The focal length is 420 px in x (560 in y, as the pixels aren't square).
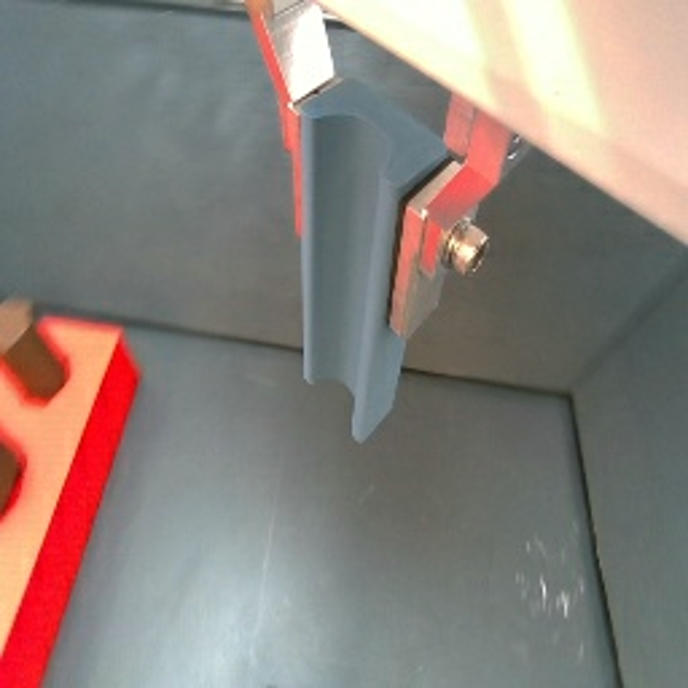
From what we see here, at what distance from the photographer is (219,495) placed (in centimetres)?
33.8

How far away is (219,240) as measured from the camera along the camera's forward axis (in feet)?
1.256

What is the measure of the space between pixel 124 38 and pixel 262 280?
19.5 centimetres

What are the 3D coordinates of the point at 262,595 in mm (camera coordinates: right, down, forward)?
(-54, 136, 306)

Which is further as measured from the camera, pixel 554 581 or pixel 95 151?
pixel 95 151

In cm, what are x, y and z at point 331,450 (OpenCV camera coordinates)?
(-0.4, 6.6, 35.8)

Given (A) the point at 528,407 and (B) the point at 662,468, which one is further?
(A) the point at 528,407

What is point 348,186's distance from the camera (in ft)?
0.441

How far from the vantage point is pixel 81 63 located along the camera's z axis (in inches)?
14.41

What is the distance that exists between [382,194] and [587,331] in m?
0.330

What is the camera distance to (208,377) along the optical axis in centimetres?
38.6

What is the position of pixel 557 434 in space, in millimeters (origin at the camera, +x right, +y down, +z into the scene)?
(195, 58, 368)

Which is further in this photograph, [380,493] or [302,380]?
[302,380]

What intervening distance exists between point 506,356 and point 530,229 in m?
0.084

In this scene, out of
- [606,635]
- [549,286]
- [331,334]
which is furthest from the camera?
[549,286]

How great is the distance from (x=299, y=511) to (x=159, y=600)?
0.111 m

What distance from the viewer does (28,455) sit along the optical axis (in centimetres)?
29.6

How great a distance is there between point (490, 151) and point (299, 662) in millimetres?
280

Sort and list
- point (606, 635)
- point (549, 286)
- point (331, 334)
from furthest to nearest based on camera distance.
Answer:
point (549, 286) > point (606, 635) > point (331, 334)

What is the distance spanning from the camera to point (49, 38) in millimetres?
364

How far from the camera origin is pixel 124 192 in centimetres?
38.3

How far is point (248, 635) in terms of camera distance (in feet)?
0.965

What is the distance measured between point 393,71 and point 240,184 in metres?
0.149
